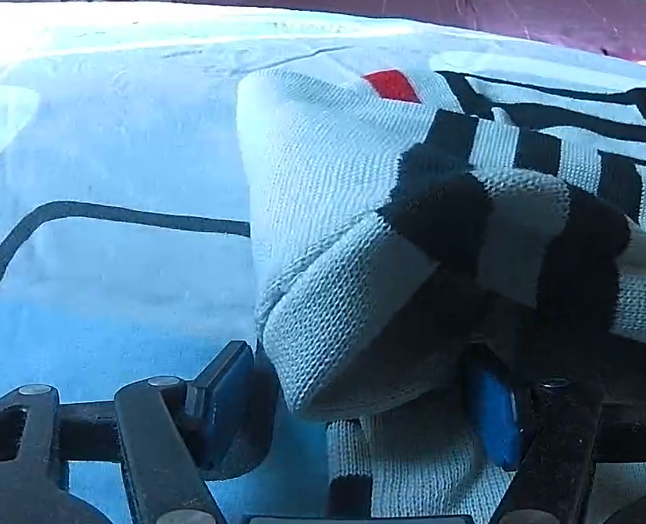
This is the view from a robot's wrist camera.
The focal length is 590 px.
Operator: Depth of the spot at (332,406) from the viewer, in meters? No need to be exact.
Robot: 0.12 m
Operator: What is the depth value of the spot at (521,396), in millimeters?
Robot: 103 mm
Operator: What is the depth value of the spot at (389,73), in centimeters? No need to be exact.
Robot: 28 cm
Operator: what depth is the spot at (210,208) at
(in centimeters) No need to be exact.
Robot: 22 cm
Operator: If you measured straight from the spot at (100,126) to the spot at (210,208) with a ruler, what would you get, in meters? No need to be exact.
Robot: 0.09 m
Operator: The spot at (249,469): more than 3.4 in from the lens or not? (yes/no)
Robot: yes
